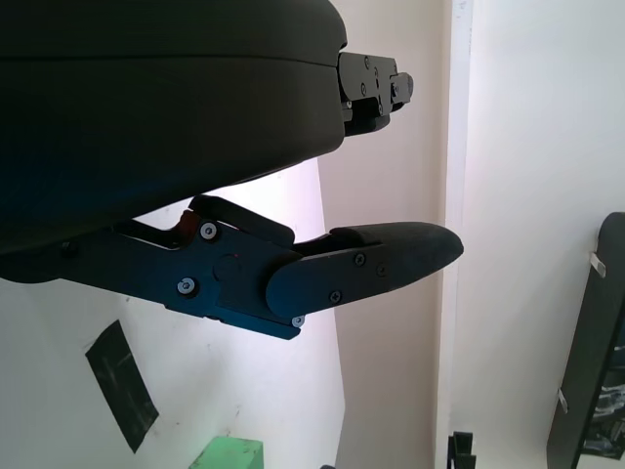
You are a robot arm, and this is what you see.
### does the surface at x=578, y=234 exceed 36cm in distance from the camera
1. Yes
2. No
1

### Tell me how far into the scene the surface at x=67, y=369 sits, measured from the camera.
1. 17.2cm
2. 10.7cm
1

### What is the direct line distance between the surface at x=578, y=234 and the surface at x=67, y=369?
1. 61.8cm
2. 28.3cm
3. 13.0cm
1

### Give the depth of the surface at x=591, y=51 relative to the camera.
1. 45.3cm
2. 22.1cm
1

